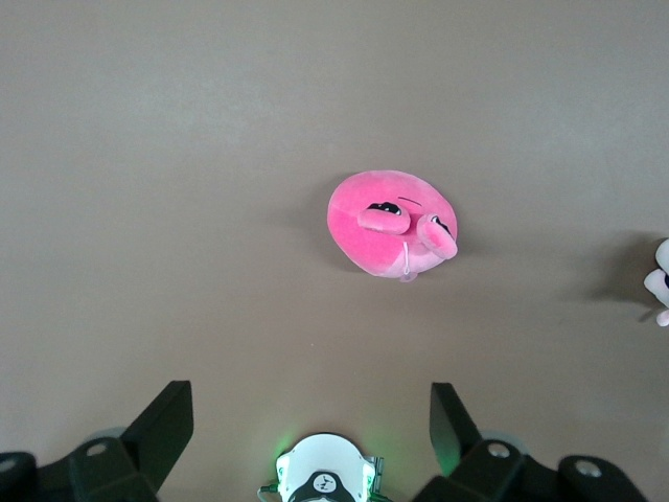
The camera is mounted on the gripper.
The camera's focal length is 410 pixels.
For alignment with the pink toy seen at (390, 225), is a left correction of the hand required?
No

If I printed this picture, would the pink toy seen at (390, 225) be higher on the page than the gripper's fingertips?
Yes.

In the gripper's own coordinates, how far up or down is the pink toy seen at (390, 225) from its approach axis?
Move 70 millimeters up.

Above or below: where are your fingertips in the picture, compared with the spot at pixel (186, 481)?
The fingertips appear above the spot at pixel (186, 481) in the picture.

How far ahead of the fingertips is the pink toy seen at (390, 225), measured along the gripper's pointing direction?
312 millimeters along the approach axis.

